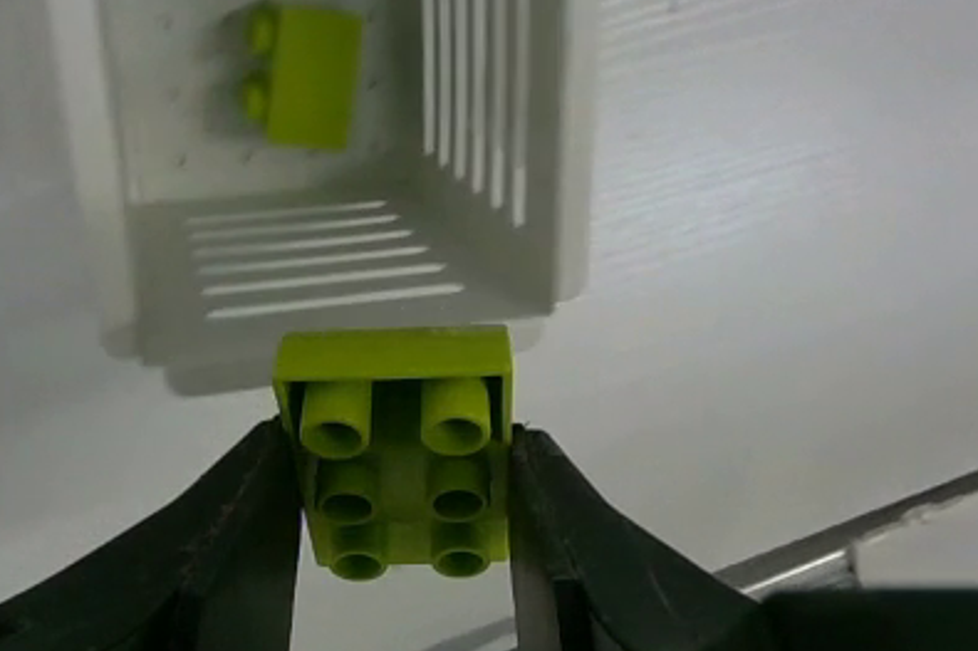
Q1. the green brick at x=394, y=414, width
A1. 29 millimeters

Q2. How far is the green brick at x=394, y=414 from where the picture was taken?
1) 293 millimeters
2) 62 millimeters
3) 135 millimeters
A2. 3

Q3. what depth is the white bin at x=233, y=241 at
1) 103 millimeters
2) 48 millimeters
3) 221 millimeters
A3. 3

